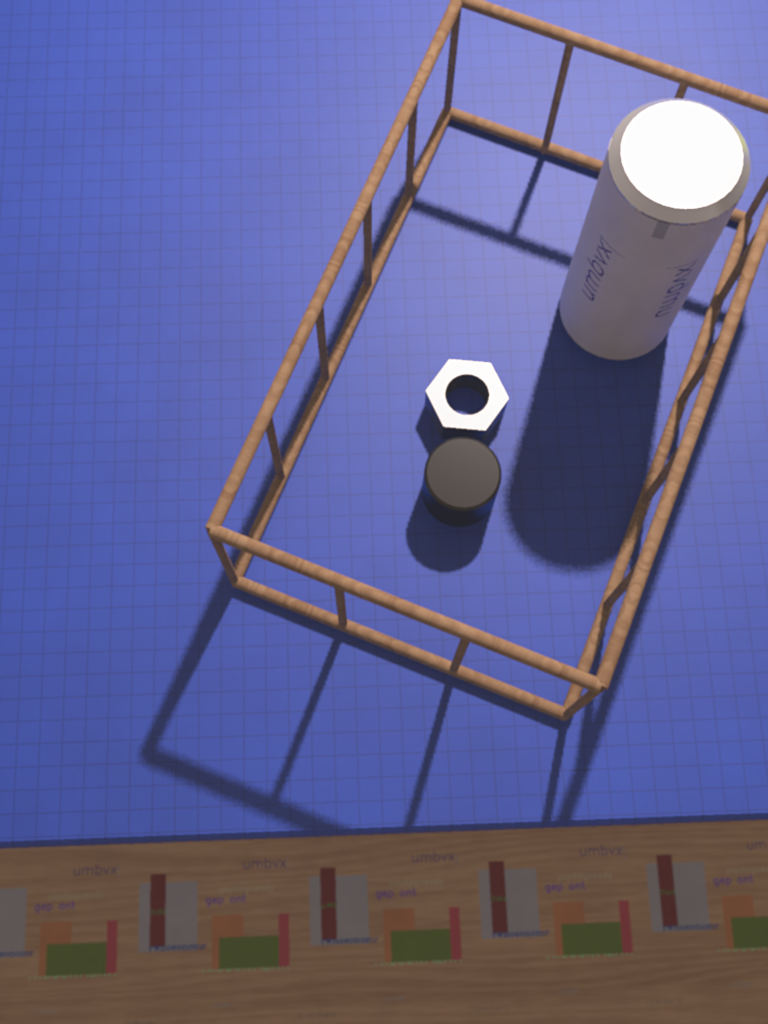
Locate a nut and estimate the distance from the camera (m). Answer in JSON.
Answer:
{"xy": [475, 381], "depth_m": 0.569}

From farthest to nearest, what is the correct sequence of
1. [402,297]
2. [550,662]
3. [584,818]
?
[402,297] → [584,818] → [550,662]

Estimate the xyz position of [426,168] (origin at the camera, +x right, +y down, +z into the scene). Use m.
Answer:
(0.021, -0.166, 0.605)

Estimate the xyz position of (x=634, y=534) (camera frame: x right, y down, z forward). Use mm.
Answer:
(111, 10, 553)

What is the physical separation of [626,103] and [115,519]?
32.3 centimetres

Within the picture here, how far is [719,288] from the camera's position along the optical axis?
23.12 inches

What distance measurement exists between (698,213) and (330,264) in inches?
5.62

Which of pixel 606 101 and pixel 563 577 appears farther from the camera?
pixel 606 101

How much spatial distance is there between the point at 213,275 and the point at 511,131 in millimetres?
162

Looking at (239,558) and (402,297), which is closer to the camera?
(239,558)

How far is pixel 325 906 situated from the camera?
1.411 meters

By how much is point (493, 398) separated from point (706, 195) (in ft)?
0.457

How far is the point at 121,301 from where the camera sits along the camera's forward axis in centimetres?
58.9

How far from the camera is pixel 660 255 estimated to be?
482mm

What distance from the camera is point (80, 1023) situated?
4.508 ft

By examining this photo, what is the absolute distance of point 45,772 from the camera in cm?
52.8

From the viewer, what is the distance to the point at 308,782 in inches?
20.78

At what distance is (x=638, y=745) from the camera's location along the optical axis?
533mm
